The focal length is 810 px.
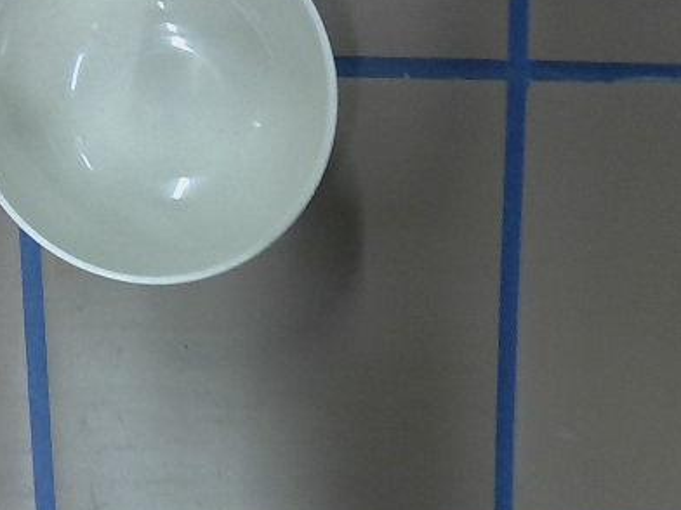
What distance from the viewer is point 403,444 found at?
41.8cm

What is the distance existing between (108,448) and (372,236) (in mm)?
174

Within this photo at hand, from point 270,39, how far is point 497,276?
0.16 metres

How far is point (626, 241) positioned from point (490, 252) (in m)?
0.07

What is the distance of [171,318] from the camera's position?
0.40 meters

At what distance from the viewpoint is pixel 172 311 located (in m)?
0.40

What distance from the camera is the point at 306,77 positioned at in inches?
13.67

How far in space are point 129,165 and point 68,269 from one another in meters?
0.06

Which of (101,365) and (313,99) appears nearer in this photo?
(313,99)

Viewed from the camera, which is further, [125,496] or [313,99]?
[125,496]

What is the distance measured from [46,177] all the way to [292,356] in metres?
0.15

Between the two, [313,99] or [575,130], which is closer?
[313,99]

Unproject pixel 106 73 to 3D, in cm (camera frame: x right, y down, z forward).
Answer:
(-11.1, -8.6, 38.6)

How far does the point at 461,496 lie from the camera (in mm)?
423

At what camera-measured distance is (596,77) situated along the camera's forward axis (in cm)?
41.5

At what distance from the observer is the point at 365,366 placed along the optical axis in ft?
1.36

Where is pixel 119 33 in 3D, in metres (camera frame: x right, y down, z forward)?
(-0.104, -0.104, 0.383)

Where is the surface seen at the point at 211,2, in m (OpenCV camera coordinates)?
(-0.061, -0.118, 0.383)

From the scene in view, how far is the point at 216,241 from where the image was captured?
353 mm

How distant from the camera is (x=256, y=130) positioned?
39.1cm

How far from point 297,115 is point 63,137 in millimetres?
113
